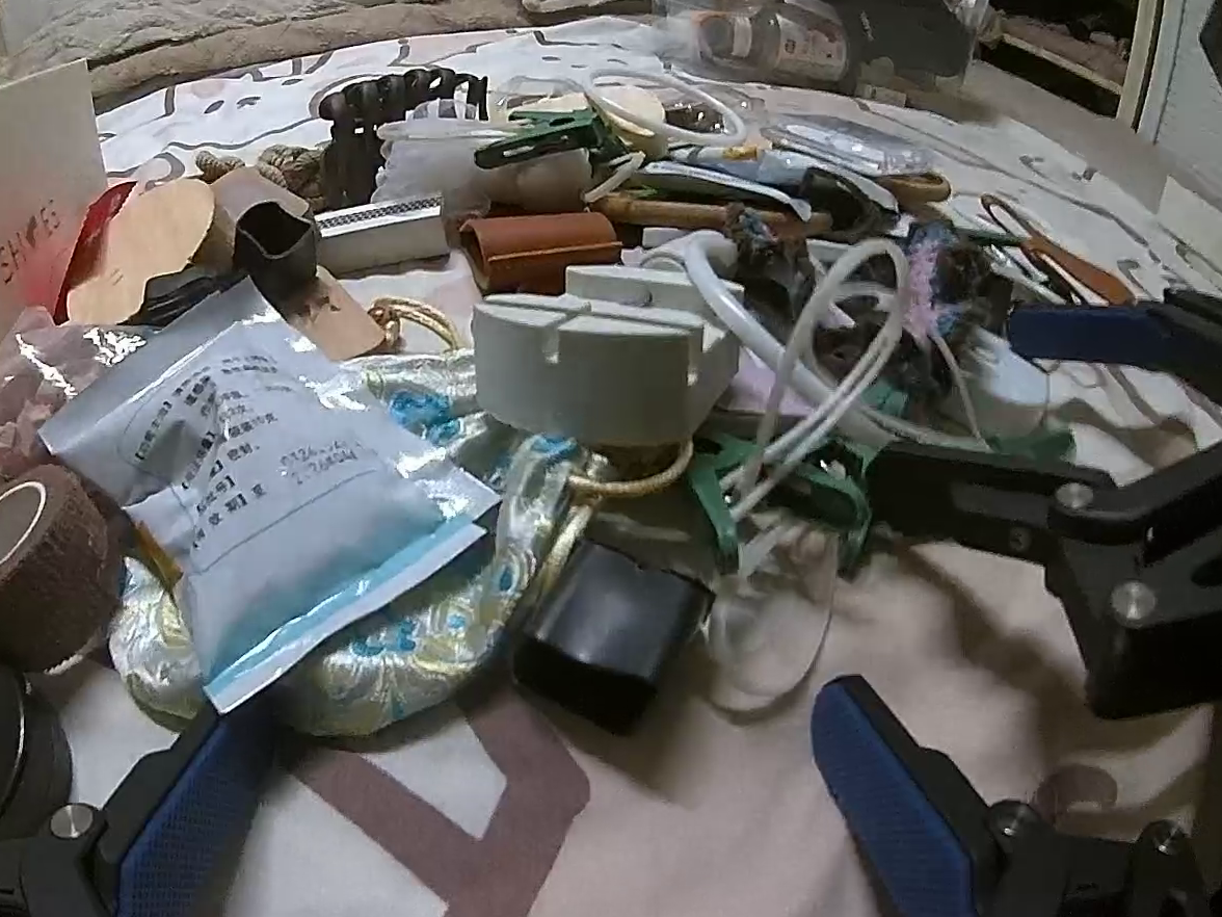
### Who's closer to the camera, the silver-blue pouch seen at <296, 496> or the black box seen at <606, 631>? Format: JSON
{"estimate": "black box"}

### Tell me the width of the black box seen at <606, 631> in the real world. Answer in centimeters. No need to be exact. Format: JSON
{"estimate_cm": 2}

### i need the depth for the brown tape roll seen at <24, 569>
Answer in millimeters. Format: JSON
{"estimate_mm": 93}

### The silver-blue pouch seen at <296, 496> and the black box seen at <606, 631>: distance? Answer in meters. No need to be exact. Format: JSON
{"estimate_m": 0.06}

